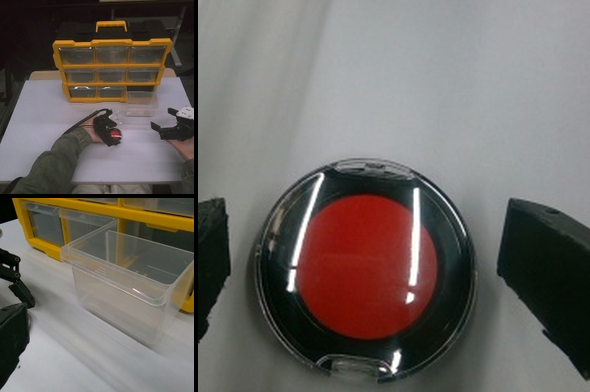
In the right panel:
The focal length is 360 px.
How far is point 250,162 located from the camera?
0.113m

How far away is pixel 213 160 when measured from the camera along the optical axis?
11.1cm

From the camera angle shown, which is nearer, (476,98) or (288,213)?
(288,213)

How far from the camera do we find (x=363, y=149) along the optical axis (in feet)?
0.396

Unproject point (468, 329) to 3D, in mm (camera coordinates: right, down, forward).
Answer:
(22, 40, 111)

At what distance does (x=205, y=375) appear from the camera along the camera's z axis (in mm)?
95

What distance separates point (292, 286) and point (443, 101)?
0.267 ft

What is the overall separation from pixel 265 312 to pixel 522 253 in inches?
2.71

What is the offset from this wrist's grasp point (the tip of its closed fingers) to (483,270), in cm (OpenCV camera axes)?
(3.7, 1.6, 0.3)

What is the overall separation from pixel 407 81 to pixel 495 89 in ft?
0.103

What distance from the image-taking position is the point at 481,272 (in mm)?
116

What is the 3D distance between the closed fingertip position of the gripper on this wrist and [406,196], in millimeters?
16

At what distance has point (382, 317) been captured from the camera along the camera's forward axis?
99mm

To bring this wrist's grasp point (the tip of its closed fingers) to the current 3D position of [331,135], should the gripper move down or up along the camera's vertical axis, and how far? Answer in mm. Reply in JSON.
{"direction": "up", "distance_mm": 29}

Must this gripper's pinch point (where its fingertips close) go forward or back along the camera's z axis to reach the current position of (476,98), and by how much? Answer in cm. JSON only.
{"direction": "forward", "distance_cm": 1.8}

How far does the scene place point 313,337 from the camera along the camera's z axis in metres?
0.095

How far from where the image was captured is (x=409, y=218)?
0.351 feet

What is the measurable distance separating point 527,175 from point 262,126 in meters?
0.091

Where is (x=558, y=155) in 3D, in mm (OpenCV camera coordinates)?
(54, -14, 131)

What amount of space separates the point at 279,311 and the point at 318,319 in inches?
0.44

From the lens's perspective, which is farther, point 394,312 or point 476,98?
point 476,98

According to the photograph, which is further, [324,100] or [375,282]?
[324,100]

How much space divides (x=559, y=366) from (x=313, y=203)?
8.7 cm

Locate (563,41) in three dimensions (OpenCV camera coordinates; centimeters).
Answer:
(6.2, -5.7, 14.3)

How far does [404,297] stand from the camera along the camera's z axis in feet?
0.332
